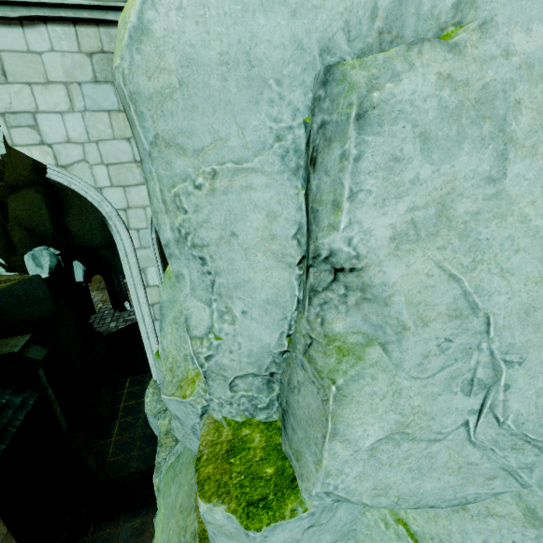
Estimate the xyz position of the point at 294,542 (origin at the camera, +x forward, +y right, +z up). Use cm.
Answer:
(168, 14, -156)

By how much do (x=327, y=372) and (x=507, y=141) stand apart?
4.05 ft

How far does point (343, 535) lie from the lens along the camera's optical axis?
1.94 meters

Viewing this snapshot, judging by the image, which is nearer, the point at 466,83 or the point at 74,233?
the point at 466,83

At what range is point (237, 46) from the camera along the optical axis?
135cm

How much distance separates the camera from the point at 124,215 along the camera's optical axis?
232 inches

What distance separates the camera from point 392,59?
1.11m

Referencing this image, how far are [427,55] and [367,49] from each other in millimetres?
266

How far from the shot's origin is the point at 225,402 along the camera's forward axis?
198 centimetres

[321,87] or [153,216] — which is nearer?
[321,87]

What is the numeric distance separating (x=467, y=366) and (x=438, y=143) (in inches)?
39.5

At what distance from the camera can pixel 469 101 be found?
3.67ft

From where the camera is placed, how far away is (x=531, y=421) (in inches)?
53.9

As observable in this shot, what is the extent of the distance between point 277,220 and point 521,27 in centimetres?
116

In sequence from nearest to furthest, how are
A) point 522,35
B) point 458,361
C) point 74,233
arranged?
point 522,35
point 458,361
point 74,233

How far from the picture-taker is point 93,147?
17.7ft

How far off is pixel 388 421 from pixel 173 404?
1.50 meters

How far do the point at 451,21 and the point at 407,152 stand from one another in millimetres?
468

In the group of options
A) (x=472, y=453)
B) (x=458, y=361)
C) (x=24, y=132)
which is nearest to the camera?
(x=458, y=361)

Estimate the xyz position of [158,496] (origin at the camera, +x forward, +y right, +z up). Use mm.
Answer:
(3537, -1349, -2693)

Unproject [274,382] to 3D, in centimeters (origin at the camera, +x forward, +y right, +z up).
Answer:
(189, 2, -71)

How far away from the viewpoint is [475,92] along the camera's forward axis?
3.66ft

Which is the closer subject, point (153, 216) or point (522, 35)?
point (522, 35)
